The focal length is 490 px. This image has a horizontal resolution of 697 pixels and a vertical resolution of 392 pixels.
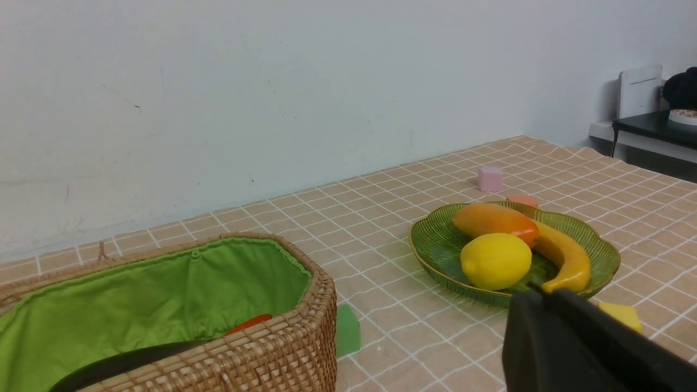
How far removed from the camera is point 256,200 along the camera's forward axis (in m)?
0.852

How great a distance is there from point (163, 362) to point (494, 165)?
2.829ft

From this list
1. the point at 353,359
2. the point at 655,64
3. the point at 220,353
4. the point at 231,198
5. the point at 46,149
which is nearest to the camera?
the point at 220,353

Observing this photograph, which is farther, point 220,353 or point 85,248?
point 85,248

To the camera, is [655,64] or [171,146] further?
[655,64]

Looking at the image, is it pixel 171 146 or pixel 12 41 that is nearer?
pixel 12 41

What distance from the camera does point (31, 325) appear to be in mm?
374

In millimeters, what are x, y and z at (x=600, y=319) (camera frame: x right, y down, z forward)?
(50, 24, 100)

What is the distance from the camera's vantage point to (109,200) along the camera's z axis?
28.06 inches

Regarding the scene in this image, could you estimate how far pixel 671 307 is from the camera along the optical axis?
57.1cm

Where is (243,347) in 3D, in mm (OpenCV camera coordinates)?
(-71, 95, 323)

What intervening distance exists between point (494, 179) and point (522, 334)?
825 mm

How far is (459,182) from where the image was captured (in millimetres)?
946

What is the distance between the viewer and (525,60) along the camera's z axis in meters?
1.108

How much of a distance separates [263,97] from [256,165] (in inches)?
4.50

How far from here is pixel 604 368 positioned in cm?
8.6

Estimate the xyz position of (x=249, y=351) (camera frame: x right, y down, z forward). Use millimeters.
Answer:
(-68, 98, 323)

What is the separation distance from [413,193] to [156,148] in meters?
0.437

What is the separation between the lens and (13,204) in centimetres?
64.7

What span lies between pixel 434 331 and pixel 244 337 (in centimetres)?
26.2

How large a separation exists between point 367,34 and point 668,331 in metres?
0.620

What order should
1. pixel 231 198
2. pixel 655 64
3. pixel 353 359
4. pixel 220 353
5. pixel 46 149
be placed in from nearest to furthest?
1. pixel 220 353
2. pixel 353 359
3. pixel 46 149
4. pixel 231 198
5. pixel 655 64

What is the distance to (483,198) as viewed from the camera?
86.6cm
